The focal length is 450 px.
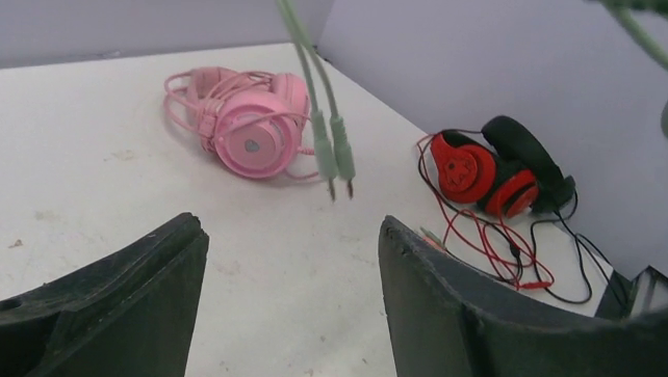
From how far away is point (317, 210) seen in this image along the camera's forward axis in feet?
1.82

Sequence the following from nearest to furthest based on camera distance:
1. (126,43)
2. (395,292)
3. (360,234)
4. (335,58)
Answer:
1. (395,292)
2. (360,234)
3. (126,43)
4. (335,58)

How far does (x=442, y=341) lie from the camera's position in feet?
0.27

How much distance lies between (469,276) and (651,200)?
0.76m

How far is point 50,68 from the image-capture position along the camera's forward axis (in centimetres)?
56.8

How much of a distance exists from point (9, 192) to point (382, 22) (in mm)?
717

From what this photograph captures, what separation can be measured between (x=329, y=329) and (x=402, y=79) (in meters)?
0.60

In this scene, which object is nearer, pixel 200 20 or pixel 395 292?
pixel 395 292

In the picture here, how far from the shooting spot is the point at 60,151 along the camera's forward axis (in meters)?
0.47

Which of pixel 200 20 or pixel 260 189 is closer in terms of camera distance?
pixel 260 189

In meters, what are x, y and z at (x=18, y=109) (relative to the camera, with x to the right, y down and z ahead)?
(-0.366, -0.091, 0.491)

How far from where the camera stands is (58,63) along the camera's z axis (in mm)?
581

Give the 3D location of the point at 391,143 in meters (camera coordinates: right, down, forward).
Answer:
(0.095, -0.075, 0.754)

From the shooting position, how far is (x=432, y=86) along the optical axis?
0.87 metres

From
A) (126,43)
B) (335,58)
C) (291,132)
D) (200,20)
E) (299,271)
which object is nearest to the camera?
(299,271)

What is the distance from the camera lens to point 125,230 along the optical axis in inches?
16.76

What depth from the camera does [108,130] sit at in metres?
0.52

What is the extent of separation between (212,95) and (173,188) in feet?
0.40

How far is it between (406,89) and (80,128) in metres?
0.60

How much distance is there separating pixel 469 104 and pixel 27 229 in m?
0.71

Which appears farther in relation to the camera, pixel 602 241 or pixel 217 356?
pixel 602 241

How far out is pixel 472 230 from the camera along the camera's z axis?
645mm

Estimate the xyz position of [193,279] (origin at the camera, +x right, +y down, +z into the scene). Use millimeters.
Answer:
(-43, 28, 135)
